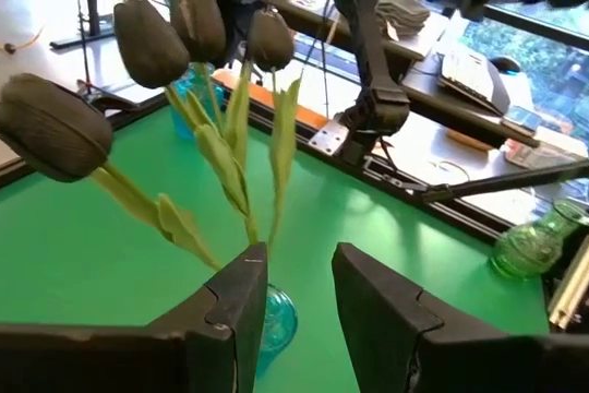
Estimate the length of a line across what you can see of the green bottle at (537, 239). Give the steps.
Physical span ≈ 14.1 cm
Opposite edges: (503, 274), (574, 203)
Span in the image = √((574 − 503)² + (274 − 203)²) = 100 px
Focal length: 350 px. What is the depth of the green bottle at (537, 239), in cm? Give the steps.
Depth = focal length × physical span / span in the image = 350 × 14.1 / 100 = 49.4 cm
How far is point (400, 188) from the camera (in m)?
0.636
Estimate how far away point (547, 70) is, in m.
2.547
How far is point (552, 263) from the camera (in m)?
0.515
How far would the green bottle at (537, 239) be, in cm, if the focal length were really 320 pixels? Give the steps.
Depth = focal length × physical span / span in the image = 320 × 14.1 / 100 = 45.1 cm
